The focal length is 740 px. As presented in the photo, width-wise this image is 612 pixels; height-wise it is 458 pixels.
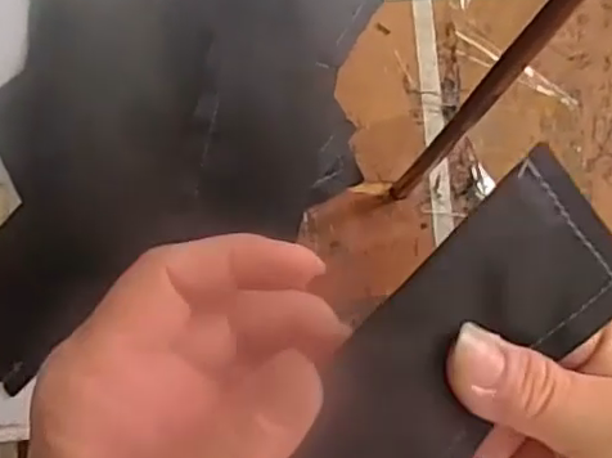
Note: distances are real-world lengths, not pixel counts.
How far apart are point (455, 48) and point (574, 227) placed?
0.16 meters

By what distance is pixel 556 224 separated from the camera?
20.4cm

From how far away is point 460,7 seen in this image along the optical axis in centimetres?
34.1

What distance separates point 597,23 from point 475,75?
2.55 inches

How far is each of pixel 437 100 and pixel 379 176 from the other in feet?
0.14

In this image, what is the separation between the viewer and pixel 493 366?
7.64 inches

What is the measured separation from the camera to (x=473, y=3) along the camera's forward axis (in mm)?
343

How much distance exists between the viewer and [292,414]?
6.38 inches

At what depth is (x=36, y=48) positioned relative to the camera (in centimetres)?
33.8

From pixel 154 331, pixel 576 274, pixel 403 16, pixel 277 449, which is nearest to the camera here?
pixel 277 449

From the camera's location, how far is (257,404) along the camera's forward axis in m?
0.16

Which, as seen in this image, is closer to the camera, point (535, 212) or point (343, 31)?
point (535, 212)

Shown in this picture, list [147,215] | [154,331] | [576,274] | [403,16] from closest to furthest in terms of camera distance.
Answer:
[154,331], [576,274], [147,215], [403,16]

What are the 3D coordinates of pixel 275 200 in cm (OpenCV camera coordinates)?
(-1.3, -1.2, 31.4)

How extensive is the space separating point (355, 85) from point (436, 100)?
0.04 m

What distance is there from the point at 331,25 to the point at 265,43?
31 mm

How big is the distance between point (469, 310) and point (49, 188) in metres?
0.20

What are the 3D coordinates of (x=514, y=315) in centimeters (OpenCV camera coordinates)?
(6.0, 2.5, 20.7)

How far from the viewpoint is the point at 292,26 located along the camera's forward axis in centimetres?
31.8

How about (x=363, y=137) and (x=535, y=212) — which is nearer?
(x=535, y=212)

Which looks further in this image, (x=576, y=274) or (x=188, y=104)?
(x=188, y=104)

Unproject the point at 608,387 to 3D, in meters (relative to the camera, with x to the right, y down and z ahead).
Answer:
(0.082, 0.043, 0.195)

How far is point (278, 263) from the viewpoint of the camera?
0.19 metres
